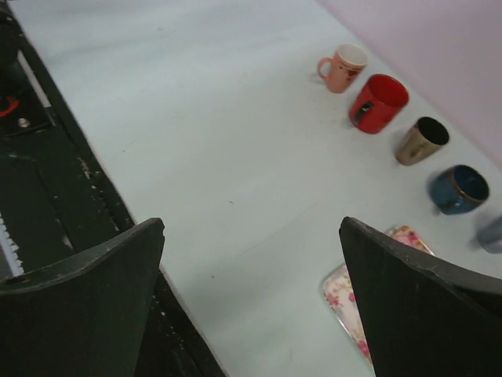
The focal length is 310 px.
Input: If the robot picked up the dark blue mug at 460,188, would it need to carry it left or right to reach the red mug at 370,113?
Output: left
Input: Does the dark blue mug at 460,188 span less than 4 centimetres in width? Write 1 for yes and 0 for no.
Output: 0
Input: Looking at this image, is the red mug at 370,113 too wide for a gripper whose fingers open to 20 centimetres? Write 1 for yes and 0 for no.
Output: 0
